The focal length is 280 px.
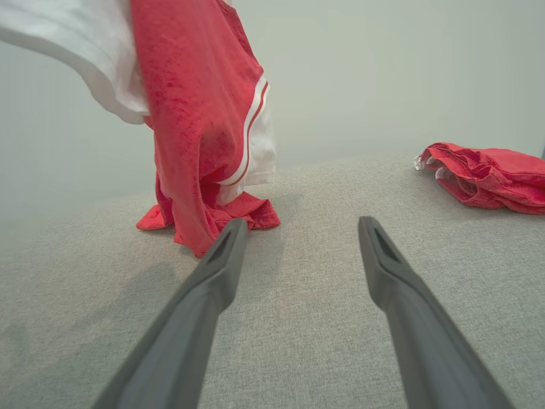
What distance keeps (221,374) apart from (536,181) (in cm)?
35.6

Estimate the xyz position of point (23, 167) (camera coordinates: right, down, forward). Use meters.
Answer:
(-0.746, -0.111, 0.859)

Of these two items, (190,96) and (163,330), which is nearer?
(163,330)

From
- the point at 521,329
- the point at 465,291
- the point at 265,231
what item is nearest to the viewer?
the point at 521,329

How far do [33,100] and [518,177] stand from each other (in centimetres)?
105.6

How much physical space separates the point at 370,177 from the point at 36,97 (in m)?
0.89

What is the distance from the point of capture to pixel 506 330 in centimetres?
19.1

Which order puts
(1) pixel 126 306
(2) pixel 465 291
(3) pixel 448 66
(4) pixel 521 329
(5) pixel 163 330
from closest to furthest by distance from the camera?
(5) pixel 163 330, (4) pixel 521 329, (2) pixel 465 291, (1) pixel 126 306, (3) pixel 448 66

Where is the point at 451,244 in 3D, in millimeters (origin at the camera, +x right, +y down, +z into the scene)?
(179, 41, 267)

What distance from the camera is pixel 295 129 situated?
0.82 metres

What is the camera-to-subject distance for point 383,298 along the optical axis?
81mm

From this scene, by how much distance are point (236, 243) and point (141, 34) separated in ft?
0.53

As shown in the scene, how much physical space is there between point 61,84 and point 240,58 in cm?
72.8

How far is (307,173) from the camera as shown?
47.5cm

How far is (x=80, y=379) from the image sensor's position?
22.8 cm

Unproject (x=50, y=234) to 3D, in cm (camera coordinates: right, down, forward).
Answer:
(-34.8, 4.7, 45.2)

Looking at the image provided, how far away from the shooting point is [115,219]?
1.464 ft

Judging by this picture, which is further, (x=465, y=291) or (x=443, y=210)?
(x=443, y=210)

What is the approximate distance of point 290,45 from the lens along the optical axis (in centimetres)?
71.5

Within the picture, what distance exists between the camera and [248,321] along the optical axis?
23.9 cm

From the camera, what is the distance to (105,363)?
23.5 cm
